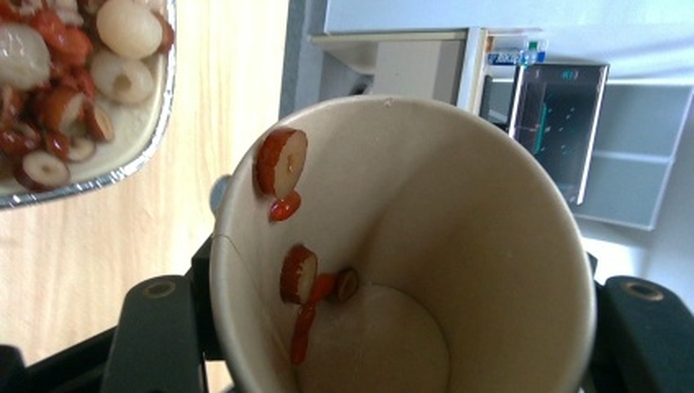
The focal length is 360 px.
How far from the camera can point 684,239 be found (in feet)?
6.020

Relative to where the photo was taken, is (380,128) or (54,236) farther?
(54,236)

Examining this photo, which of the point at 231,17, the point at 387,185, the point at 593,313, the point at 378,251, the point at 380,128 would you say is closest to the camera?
the point at 593,313

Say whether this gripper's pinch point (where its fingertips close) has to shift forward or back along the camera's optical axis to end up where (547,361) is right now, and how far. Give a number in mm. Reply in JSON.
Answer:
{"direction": "back", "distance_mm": 44}

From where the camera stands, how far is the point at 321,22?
1520 millimetres

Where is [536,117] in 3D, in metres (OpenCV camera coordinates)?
(0.853, -0.356, 1.589)

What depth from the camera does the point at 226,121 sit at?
0.373 m

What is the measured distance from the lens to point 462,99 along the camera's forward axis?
1332 millimetres

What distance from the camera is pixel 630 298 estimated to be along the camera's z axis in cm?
6.3

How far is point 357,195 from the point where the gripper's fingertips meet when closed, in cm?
1.7

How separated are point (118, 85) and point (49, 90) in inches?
1.05

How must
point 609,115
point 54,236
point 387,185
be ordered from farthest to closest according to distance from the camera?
point 609,115
point 54,236
point 387,185

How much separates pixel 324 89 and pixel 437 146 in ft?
5.653

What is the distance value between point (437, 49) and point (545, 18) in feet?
1.195

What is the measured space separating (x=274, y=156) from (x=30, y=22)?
0.305 ft

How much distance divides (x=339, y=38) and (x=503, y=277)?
1579 millimetres

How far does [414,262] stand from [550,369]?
81 mm

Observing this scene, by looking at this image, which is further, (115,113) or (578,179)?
(578,179)

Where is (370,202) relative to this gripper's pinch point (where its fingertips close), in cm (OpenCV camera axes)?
(0.0, -0.4, 2.0)

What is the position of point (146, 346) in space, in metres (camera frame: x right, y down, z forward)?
(-0.031, 0.023, 0.054)

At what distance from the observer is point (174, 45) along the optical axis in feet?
0.510

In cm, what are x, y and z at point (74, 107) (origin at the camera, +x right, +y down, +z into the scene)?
(-9.7, -3.2, 12.6)

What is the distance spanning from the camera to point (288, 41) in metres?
1.425

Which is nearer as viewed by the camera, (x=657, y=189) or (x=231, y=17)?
(x=231, y=17)

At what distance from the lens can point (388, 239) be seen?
0.146 m

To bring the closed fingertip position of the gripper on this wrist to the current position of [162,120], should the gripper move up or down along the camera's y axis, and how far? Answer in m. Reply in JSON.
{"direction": "up", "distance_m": 0.041}

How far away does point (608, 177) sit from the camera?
1.711 metres
